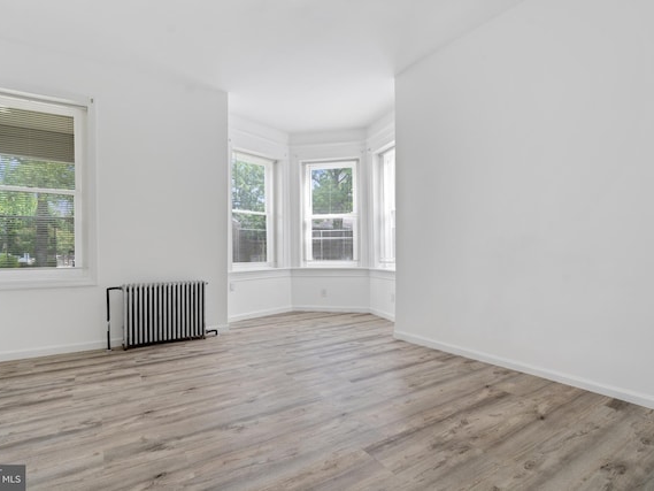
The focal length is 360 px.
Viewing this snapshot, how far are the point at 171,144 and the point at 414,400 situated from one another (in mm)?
3536

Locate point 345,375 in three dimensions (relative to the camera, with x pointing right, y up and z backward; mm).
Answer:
(141, -1022, -2830)

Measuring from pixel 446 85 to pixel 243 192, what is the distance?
3.10 m

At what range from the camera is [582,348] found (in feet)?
8.44

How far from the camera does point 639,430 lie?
1995 millimetres

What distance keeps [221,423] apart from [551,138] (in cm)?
298

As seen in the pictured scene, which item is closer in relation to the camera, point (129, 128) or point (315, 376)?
point (315, 376)

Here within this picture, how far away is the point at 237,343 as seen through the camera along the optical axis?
3833 mm

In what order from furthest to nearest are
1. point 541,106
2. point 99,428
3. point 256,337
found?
point 256,337
point 541,106
point 99,428

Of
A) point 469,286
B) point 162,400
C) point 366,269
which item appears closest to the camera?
point 162,400

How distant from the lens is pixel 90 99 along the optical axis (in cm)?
353

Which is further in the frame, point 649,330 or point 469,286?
point 469,286

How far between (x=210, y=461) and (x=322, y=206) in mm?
4588

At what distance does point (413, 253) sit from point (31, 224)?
3831mm

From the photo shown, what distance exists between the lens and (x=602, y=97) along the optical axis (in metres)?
2.46

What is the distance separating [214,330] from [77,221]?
1.85 m

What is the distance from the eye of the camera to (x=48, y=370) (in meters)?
2.90

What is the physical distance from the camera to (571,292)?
103 inches

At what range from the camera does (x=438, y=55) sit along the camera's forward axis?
141 inches

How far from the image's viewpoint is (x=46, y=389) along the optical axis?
99.1 inches

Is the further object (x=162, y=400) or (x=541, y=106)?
(x=541, y=106)

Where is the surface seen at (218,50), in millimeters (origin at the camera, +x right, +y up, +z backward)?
(-1044, 1882, -3418)

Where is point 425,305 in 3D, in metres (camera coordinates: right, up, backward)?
(1.02, -0.62, -3.76)
